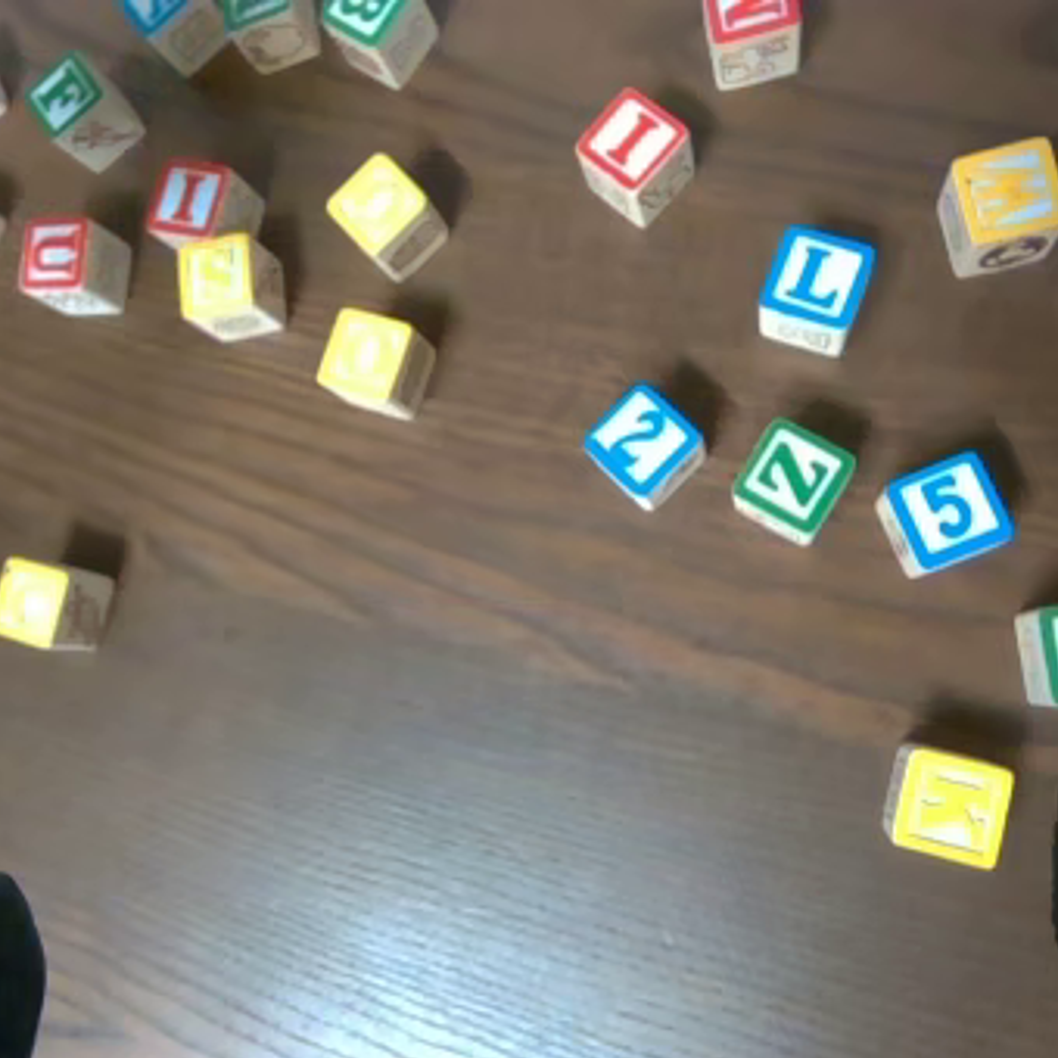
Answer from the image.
Sweeping across the image from its left edge, which of the yellow cube near (x=947, y=788) or the blue-lettered cube near (x=642, y=446) would the gripper draw level with first?
the blue-lettered cube

To make the centring error on the yellow cube near (x=947, y=788) worse, should the camera be rotated left or right?
left

